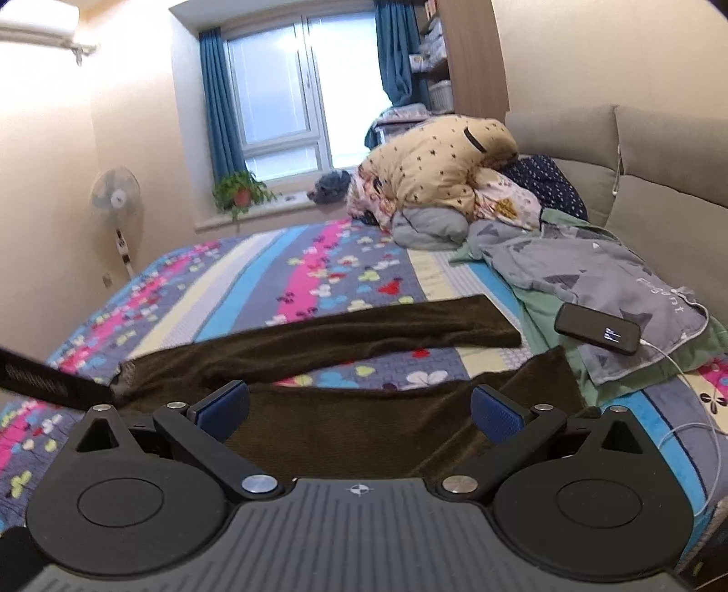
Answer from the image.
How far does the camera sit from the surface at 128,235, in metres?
2.11 m.
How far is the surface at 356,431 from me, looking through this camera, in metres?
Looks like 0.49 m.
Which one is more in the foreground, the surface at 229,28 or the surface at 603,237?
The surface at 603,237 sits closer.
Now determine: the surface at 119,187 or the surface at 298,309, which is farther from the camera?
That would be the surface at 119,187.
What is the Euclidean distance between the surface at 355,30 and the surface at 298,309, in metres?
Estimated: 2.77 m.
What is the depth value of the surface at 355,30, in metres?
The surface at 355,30 sits about 2.27 m away.
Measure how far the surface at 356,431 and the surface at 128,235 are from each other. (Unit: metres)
My estimate is 2.49 m.
